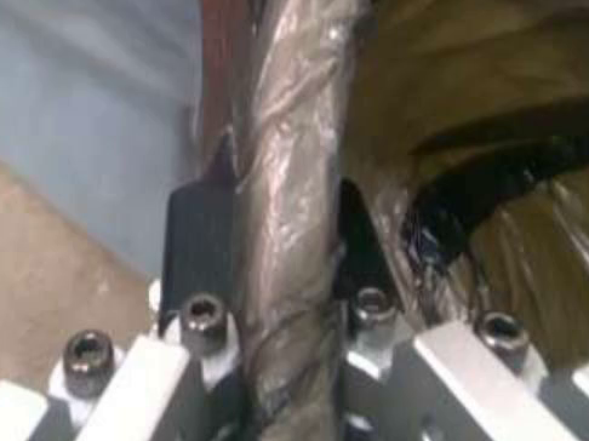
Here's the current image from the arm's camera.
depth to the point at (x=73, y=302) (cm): 52
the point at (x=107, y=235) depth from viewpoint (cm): 54
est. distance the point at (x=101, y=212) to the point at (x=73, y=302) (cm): 6
